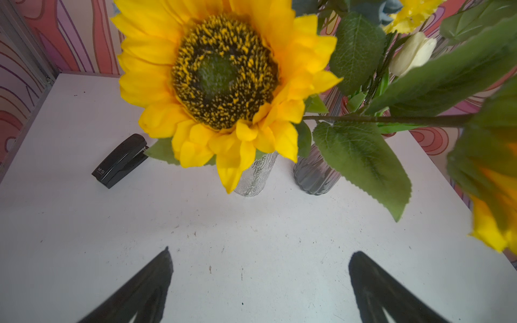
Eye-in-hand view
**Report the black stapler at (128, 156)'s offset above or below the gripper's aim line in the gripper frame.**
0.062 m down

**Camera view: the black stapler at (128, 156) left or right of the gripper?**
Left

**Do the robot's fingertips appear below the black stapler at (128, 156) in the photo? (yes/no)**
Yes

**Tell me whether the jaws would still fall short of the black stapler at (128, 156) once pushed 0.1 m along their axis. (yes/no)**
Yes

